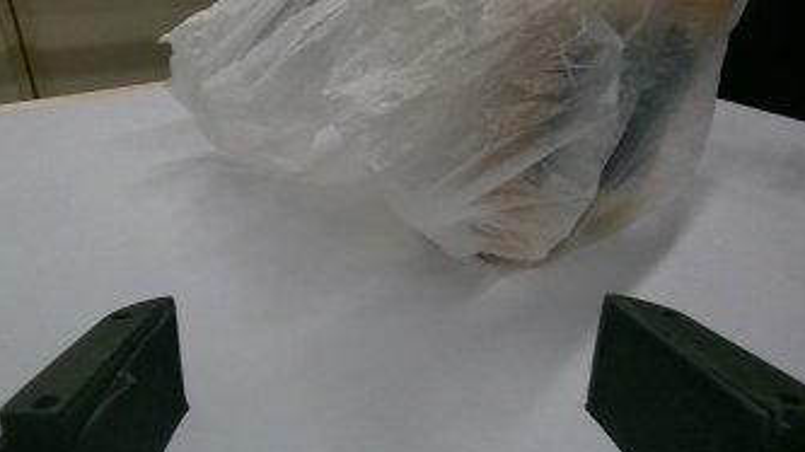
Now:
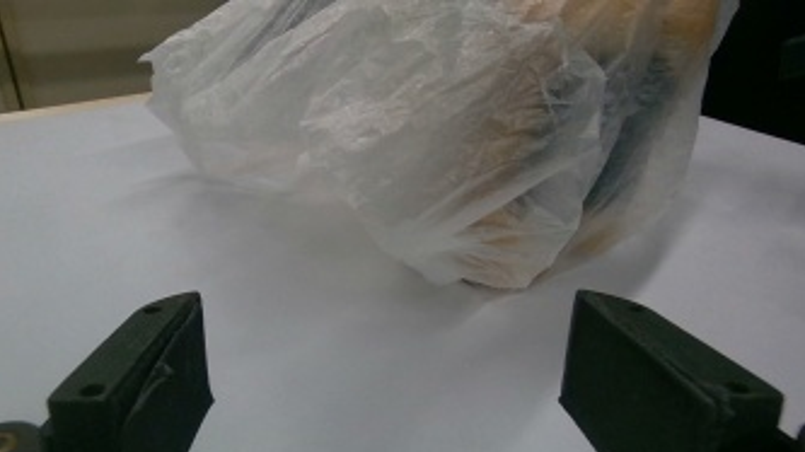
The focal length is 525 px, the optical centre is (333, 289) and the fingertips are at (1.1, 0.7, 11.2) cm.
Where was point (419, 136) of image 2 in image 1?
[440, 100]
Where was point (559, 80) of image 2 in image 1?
[578, 45]
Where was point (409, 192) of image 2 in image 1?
[430, 156]
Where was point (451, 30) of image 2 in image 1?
out of view
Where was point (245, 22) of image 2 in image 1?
[263, 2]
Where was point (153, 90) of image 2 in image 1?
[172, 73]
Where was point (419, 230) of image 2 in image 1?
[439, 196]
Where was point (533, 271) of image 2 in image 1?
[549, 242]
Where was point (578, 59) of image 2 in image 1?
[597, 25]
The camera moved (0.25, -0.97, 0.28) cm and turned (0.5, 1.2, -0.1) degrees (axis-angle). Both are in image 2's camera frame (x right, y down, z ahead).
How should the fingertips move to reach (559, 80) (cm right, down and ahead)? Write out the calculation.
Match in image 1: (578, 45)
Lens distortion: small
Without the rotation = (578, 45) rotated by (-0.5, -1.2, 0.1) degrees = (564, 53)
Disparity in y = 53 − 80 = -27 px
Pixels from centre = 53 − 289 = -236 px
Depth = (focal length × move down − pixels from centre × move ahead) ÷ disparity = (525 × (-0.97) − (-236) × 0.28) ÷ (-27) = (-509.25 − (-66.08)) ÷ (-27) = -443.17 ÷ (-27) = 16.4 cm
Right of the camera = (x − centre x) × depth ÷ focal length = (559 − 333) × 16.4 ÷ 525 = 7.1 cm
Down from the camera = (y − centre y) × depth ÷ focal length = (80 − 289) × 16.4 ÷ 525 = -6.5 cm
Offset = (right, down, depth) − fingertips = (7.1, -6.5, 16.4) − (1.1, 0.7, 11.2) = (6.0, -7.2, 5.2) cm
Would closing now pinch that exact spot? no
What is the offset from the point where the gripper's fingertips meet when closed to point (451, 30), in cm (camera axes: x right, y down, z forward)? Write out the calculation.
Match in image 1: out of view, so can't triangulate
Depth by eye ≈ 16.6 cm
Right of the camera = (x − centre x) × depth ÷ focal length = (451 − 333) × 16.6 ÷ 525 = 3.7 cm
Down from the camera = (y − centre y) × depth ÷ focal length = (30 − 289) × 16.6 ÷ 525 = -8.2 cm
Offset = (right, down, depth) − fingertips = (3.7, -8.2, 16.6) − (1.1, 0.7, 11.2) = (2.6, -8.9, 5.4) cm
Would closing now pinch that exact spot? no
